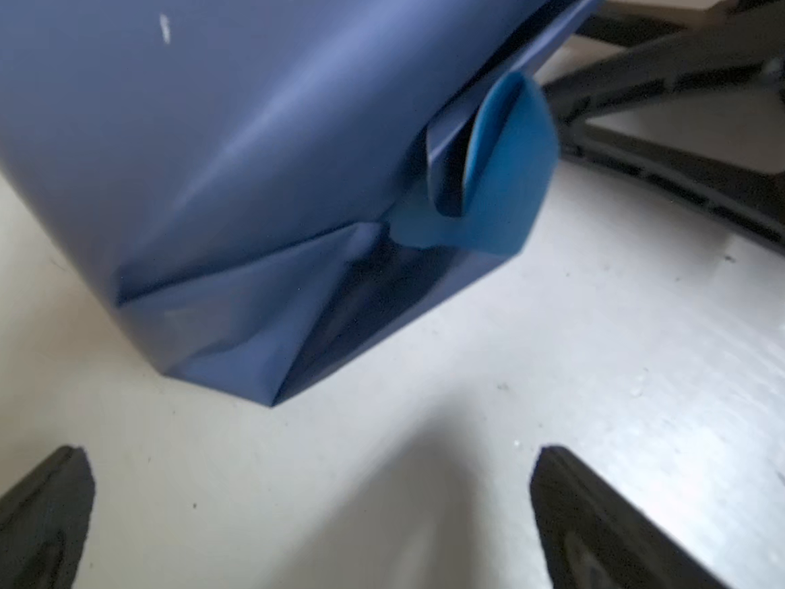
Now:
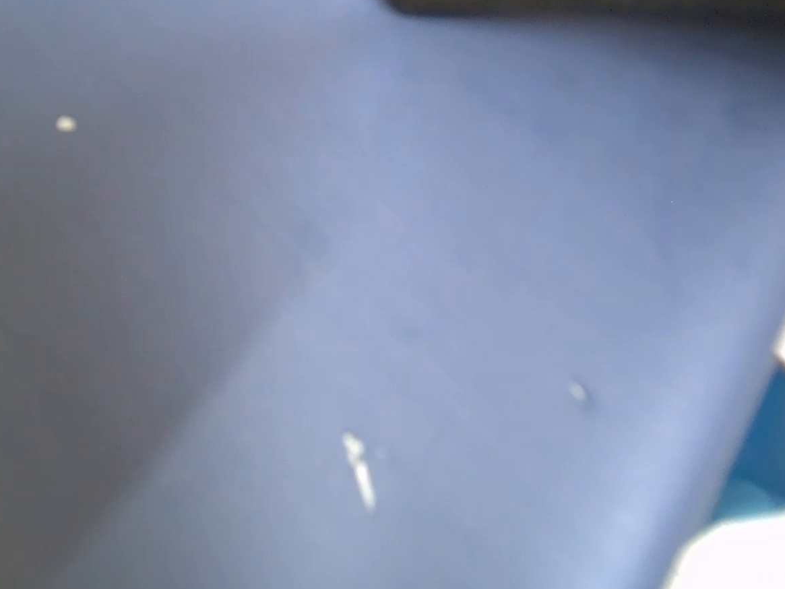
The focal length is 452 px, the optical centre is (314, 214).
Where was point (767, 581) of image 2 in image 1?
[730, 386]
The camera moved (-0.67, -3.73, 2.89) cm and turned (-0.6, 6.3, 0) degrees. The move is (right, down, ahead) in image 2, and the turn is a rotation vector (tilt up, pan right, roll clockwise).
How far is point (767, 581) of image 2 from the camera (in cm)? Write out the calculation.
In image 1: (730, 386)
Lens distortion: small, but non-square pixels can throw off triangulation
Depth ≈ 10.3 cm
